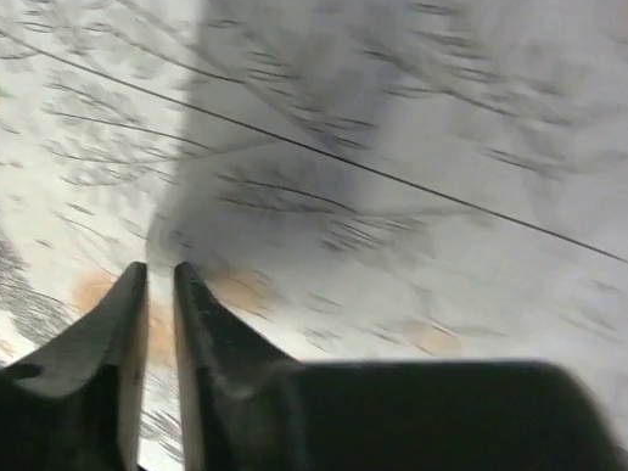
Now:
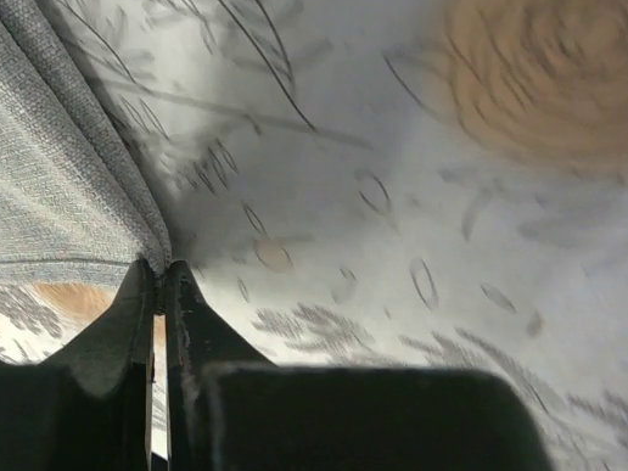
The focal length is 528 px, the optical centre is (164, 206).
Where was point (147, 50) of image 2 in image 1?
[370, 119]
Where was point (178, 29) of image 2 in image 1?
[425, 105]
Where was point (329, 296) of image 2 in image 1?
hidden
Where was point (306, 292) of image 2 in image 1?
hidden
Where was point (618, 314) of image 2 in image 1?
out of view
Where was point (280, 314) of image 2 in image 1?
hidden
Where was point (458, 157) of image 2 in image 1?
out of view
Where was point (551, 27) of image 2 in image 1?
out of view
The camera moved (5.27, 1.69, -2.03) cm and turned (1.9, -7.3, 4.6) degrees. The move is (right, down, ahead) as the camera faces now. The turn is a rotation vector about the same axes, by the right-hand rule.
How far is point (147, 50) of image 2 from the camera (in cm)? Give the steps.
Match in image 1: (370, 119)
Lens distortion: small
Corrected for the turn = (370, 119) rotated by (-1.9, 7.3, -4.6) degrees = (443, 112)
Disparity in x = 443 - 147 = 296 px
Pixels from centre = 443 - 164 = 279 px
Depth = (focal length * move right - pixels from centre * move ahead) / disparity = (528 * 5.27 - 279 * (-2.03)) / 296 = (2782.56 - (-566.37)) / 296 = 3348.93 / 296 = 11.3 cm
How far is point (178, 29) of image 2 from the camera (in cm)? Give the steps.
Match in image 1: (425, 105)
Lens distortion: small
Corrected for the turn = (425, 105) rotated by (-1.9, 7.3, -4.6) degrees = (503, 91)
Disparity in x = 503 - 178 = 325 px
Pixels from centre = 503 - 164 = 339 px
Depth = (focal length * move right - pixels from centre * move ahead) / disparity = (528 * 5.27 - 339 * (-2.03)) / 325 = (2782.56 - (-688.17)) / 325 = 3470.73 / 325 = 10.7 cm
